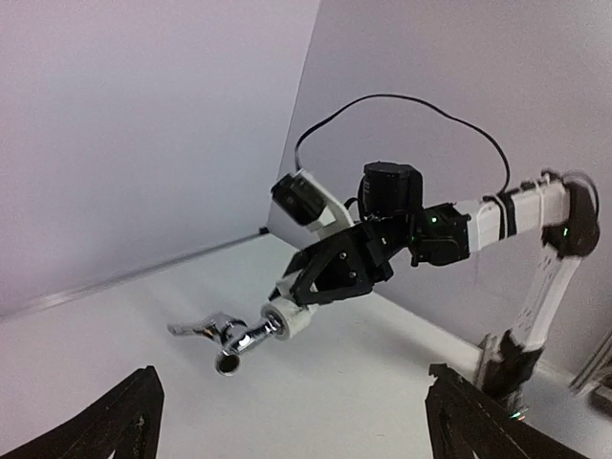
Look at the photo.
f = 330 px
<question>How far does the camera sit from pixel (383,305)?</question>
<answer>About 782 mm.</answer>
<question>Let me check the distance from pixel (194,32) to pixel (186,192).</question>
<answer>About 379 mm.</answer>
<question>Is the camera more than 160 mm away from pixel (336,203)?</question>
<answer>Yes.</answer>
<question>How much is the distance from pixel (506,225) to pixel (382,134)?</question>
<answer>About 482 mm.</answer>
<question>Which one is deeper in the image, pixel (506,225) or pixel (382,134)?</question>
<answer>Pixel (382,134).</answer>
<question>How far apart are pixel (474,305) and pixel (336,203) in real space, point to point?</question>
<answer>About 601 mm.</answer>
